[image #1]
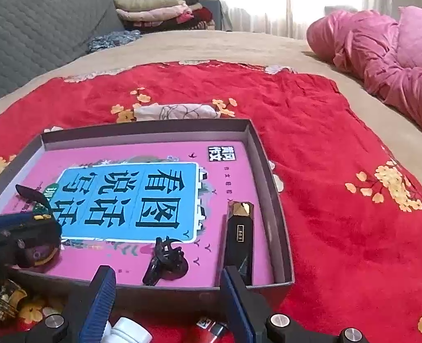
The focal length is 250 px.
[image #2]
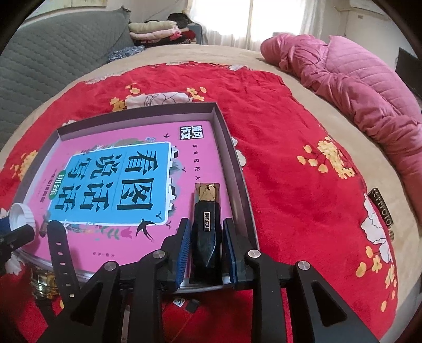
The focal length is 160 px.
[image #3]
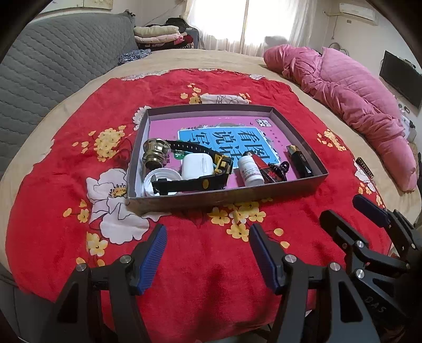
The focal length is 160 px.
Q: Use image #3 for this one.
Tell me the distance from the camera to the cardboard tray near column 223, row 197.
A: Maybe 19.8 cm.
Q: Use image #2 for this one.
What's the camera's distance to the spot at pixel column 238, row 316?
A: About 9.4 cm from the camera.
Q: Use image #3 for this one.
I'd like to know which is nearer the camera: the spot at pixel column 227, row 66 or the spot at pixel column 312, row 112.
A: That's the spot at pixel column 312, row 112.
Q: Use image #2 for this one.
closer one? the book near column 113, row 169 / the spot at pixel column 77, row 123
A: The book near column 113, row 169 is closest.
